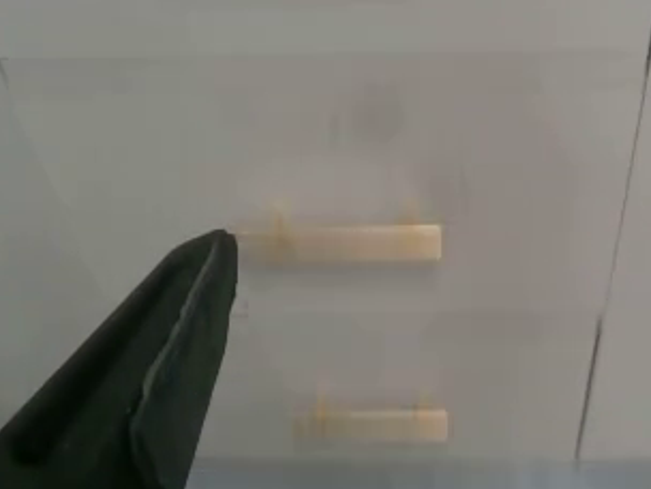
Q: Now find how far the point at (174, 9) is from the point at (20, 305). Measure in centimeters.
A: 30.4 cm.
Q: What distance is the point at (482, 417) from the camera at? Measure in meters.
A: 0.657 m.
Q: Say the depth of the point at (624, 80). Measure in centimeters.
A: 40.8 cm.
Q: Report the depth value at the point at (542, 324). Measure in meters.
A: 0.557 m.
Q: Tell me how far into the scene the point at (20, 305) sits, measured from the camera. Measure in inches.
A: 24.0 in.
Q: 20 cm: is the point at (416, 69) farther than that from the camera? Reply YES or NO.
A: YES.
